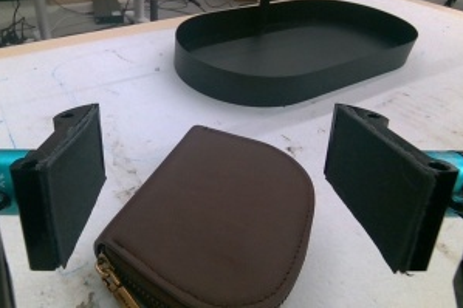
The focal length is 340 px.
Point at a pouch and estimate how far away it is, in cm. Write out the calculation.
Location: (222, 223)
Opposite edges: (115, 216), (313, 216)
Size in the image = 313 - 115 = 198 px
Physical size ~ 9.6 cm
Distance from the camera = focal length * physical size / size in the image = 340 * 9.6 / 198 = 16.5 cm
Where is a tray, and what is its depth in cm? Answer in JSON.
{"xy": [291, 87], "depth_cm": 28.6}
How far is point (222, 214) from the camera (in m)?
0.162
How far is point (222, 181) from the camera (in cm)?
17.9
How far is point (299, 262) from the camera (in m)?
0.146
